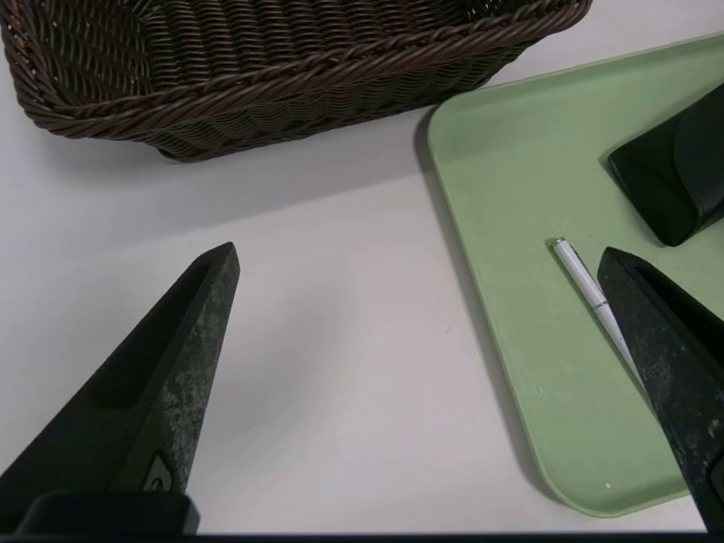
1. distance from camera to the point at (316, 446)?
about 27.5 centimetres
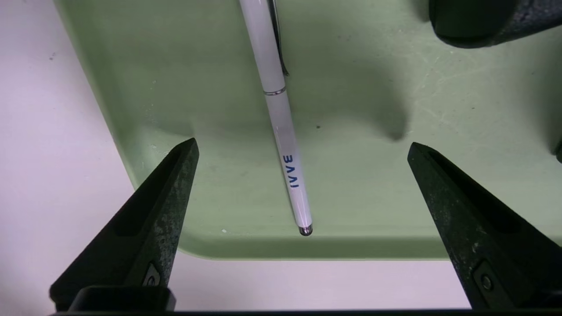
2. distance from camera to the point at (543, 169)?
about 14.5 centimetres
